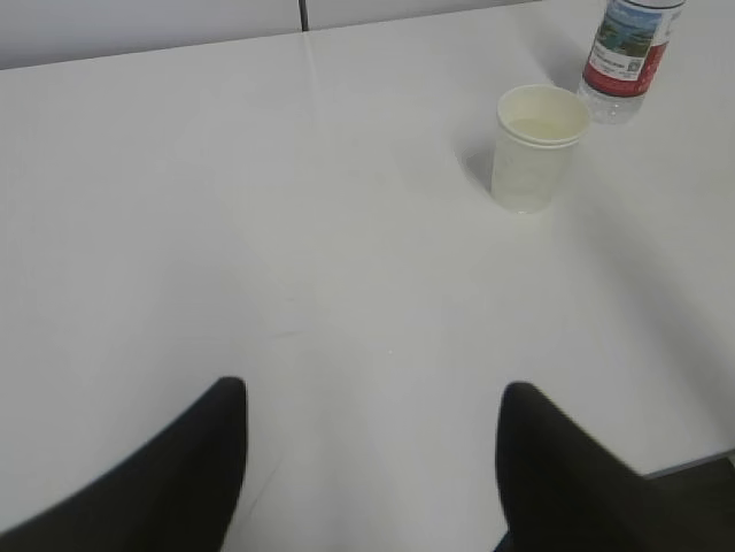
is pixel x=211, y=422 more distant from the lens than pixel x=330, y=326
(yes/no)
No.

What is the distance between the cup at x=539, y=148 and pixel x=330, y=326, measured point to point?
About 20.3 centimeters apart.

Can you tell me which is farther away, pixel x=314, y=464 or the cup at x=539, y=148?
It's the cup at x=539, y=148.

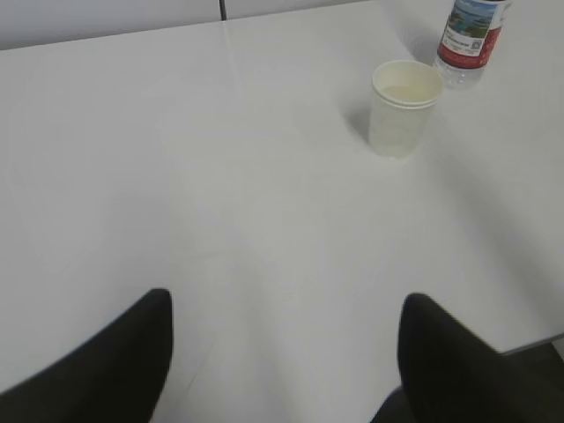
is pixel x=346, y=382 more distant from the lens than pixel x=15, y=218
(yes/no)
No.

What is the distance between the cup at x=403, y=108 and the bottle at x=466, y=43, measured point to point?
About 16.1 centimeters apart.

Can you tell me which is farther away, the cup at x=403, y=108 or the bottle at x=466, y=43?
It's the bottle.

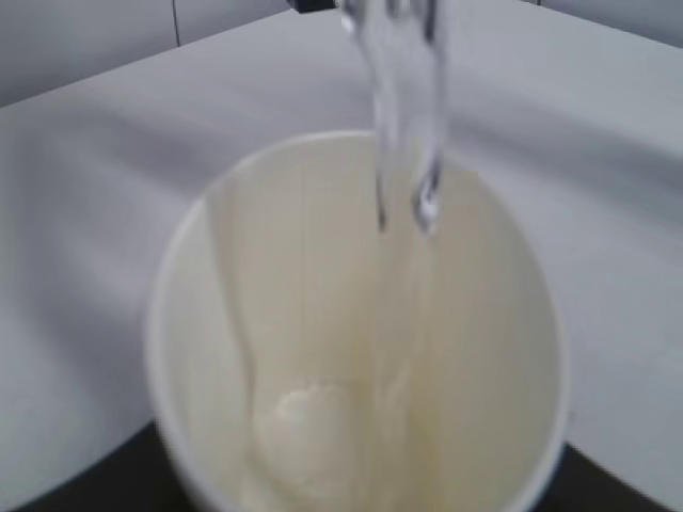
is pixel x=621, y=219 more distant from the lens than pixel x=567, y=24
(yes/no)
No.

What is the distance between pixel x=567, y=24 and pixel x=583, y=431, measured point to point?
About 55.2 centimeters apart.

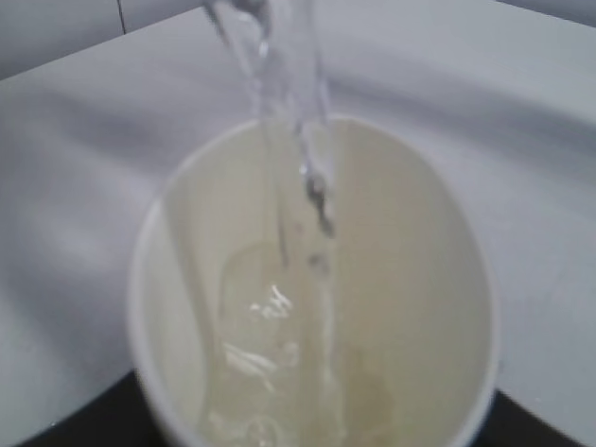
is pixel x=150, y=141 more distant from the lens than pixel x=99, y=315
(yes/no)
Yes.

What is the distance between pixel x=99, y=315 and pixel x=492, y=60, measured point to point?
About 43.7 centimeters apart.

